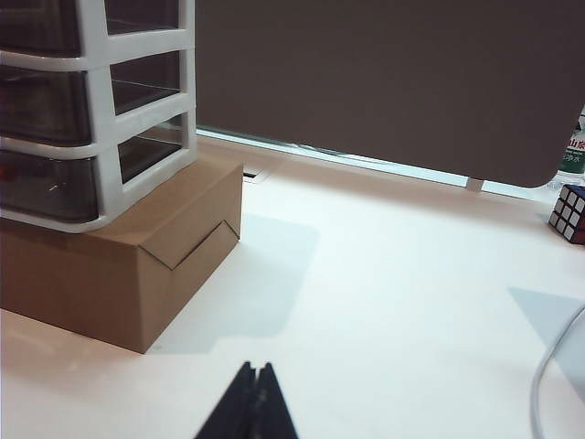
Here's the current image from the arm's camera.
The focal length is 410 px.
Question: Tell me which of the point at (66, 191) and the point at (352, 374) is more distant from the lens.
Answer: The point at (352, 374).

Question: Give the depth of the point at (466, 139) relative to the camera. A rough figure will do.
Answer: Around 0.62 m.

Question: I need to know which of the point at (294, 313) and the point at (537, 244) is farther from the camera.
Answer: The point at (537, 244).

Question: Find the difference in distance from the camera, the point at (189, 51) versus the point at (47, 262). A rough figure will do.
Answer: Around 0.05 m.

Question: Tell me the distance between the point at (352, 374) and the point at (466, 139). A rough figure will do.
Answer: Around 0.44 m.

